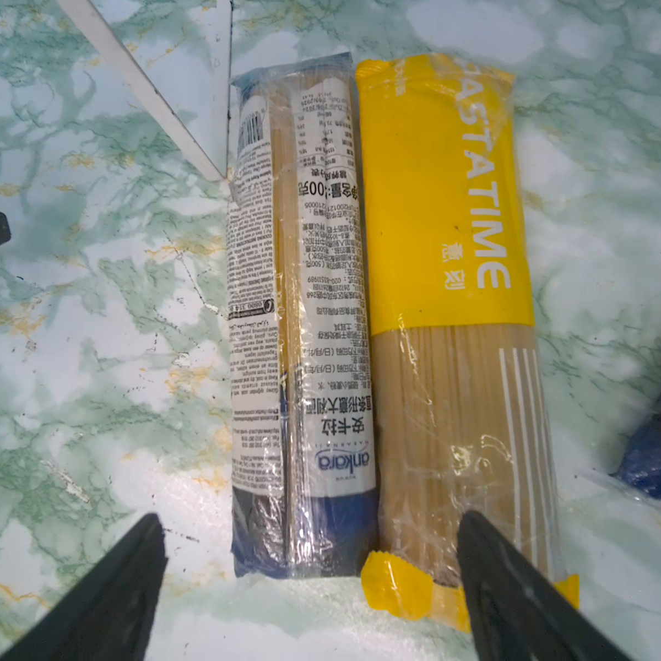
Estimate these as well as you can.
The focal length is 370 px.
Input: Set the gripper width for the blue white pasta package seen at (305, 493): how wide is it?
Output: 75 mm
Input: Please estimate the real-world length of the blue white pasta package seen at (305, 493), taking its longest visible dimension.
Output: 257 mm
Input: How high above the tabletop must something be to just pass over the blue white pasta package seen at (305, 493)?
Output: 34 mm
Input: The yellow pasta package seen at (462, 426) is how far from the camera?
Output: 161 mm
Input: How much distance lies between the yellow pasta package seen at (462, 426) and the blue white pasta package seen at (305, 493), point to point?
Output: 76 mm
